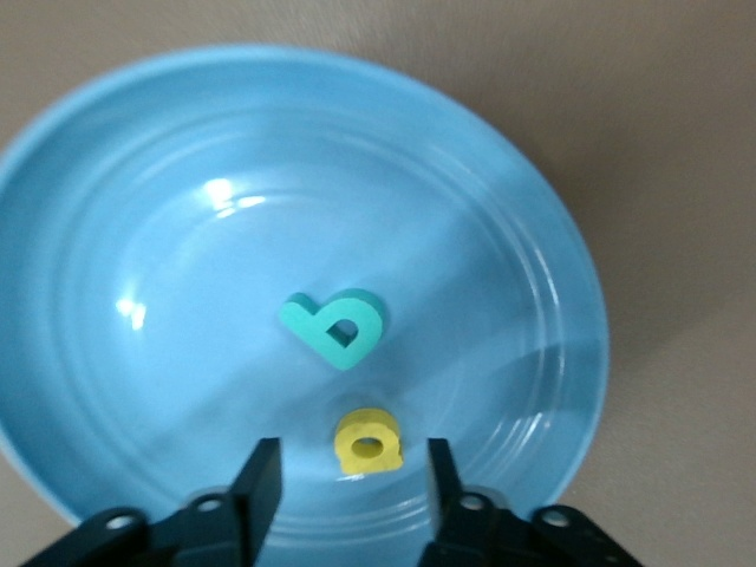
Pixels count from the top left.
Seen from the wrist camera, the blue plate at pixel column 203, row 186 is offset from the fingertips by 44 millimetres left.
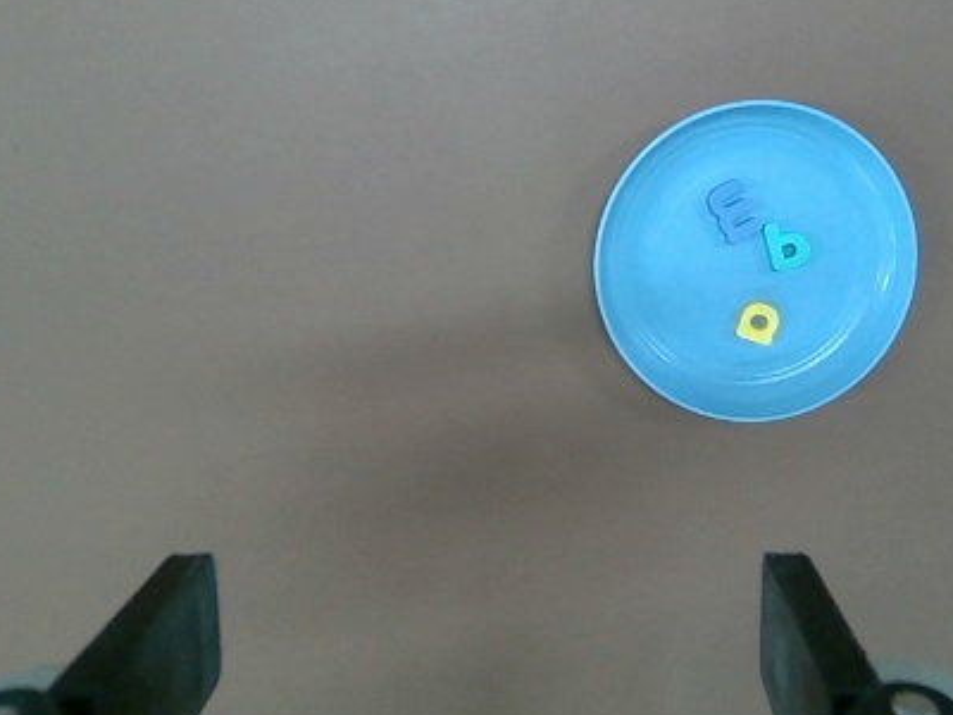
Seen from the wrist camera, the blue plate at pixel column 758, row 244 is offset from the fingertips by 139 millimetres right.
